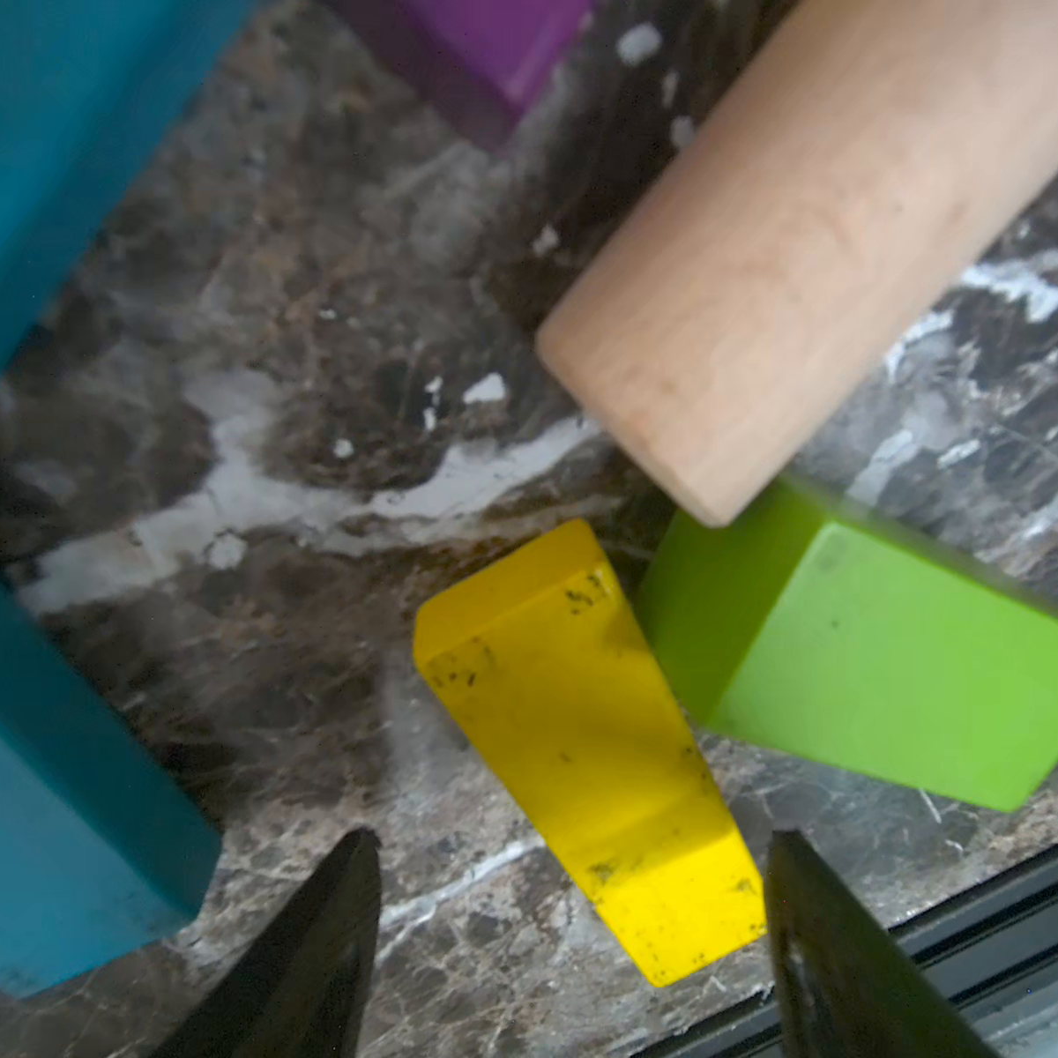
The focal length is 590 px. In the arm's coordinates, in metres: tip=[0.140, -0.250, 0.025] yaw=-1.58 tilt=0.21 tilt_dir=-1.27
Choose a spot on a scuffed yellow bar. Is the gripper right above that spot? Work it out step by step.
Scuffed yellow bar: at (584, 733)
Where the gripper would land: (566, 841)
Error right in the picture ≈ 0.003 m
Error up in the picture ≈ 0.021 m
Picture right, in the arm's axes = (cos(yaw), sin(yaw)) = (cos(-1.58), sin(-1.58)) = (-0.009, -1.000)
Picture up, in the arm's axes = (-sin(yaw), cos(yaw)) = (1.000, -0.009)
Move = error right × picture right + error up × picture up = 0.003 × (-0.009, -1.000) + 0.021 × (1.000, -0.009) = (0.021, -0.003) m
New position = tip + move = (0.140, -0.250) + (0.021, -0.003) = (0.161, -0.253) m
Length of the move = √(0.021² + (-0.003)²) = 0.021 m
Lined up (within 0.02 m)? 0.021 ≥ 0.02, so no
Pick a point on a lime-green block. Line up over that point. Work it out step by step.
Lime-green block: at (875, 676)
Where the gripper would land: (566, 841)
Error right in the picture ≈ 0.037 m
Error up in the picture ≈ 0.038 m
Picture right, in the arm's axes = (cos(yaw), sin(yaw)) = (cos(-1.58), sin(-1.58)) = (-0.009, -1.000)
Picture up, in the arm's axes = (-sin(yaw), cos(yaw)) = (1.000, -0.009)
Move = error right × picture right + error up × picture up = 0.037 × (-0.009, -1.000) + 0.038 × (1.000, -0.009) = (0.038, -0.037) m
New position = tip + move = (0.140, -0.250) + (0.038, -0.037) = (0.178, -0.287) m
Length of the move = √(0.038² + (-0.037)²) = 0.053 m
Lined up already (within 0.02 m)? 0.053 ≥ 0.02, so no
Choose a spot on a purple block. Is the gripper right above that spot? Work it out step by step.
Purple block: at (473, 46)
Where the gripper would land: (566, 841)
Error right in the picture ≈ -0.010 m
Error up in the picture ≈ 0.097 m
Picture right, in the arm's axes = (cos(yaw), sin(yaw)) = (cos(-1.58), sin(-1.58)) = (-0.009, -1.000)
Picture up, in the arm's axes = (-sin(yaw), cos(yaw)) = (1.000, -0.009)
Move = error right × picture right + error up × picture up = -0.010 × (-0.009, -1.000) + 0.097 × (1.000, -0.009) = (0.097, 0.009) m
New position = tip + move = (0.140, -0.250) + (0.097, 0.009) = (0.237, -0.241) m
Length of the move = √(0.097² + 0.009²) = 0.097 m
Lined up (within 0.02 m)? 0.097 ≥ 0.02, so no
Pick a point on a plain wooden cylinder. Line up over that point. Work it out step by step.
Plain wooden cylinder: at (813, 249)
Where the gripper would land: (566, 841)
Error right in the picture ≈ 0.019 m
Error up in the picture ≈ 0.084 m
Picture right, in the arm's axes = (cos(yaw), sin(yaw)) = (cos(-1.58), sin(-1.58)) = (-0.009, -1.000)
Picture up, in the arm's axes = (-sin(yaw), cos(yaw)) = (1.000, -0.009)
Move = error right × picture right + error up × picture up = 0.019 × (-0.009, -1.000) + 0.084 × (1.000, -0.009) = (0.084, -0.020) m
New position = tip + move = (0.140, -0.250) + (0.084, -0.020) = (0.224, -0.270) m
Length of the move = √(0.084² + (-0.020)²) = 0.086 m
Lined up already (within 0.02 m)? 0.086 ≥ 0.02, so no
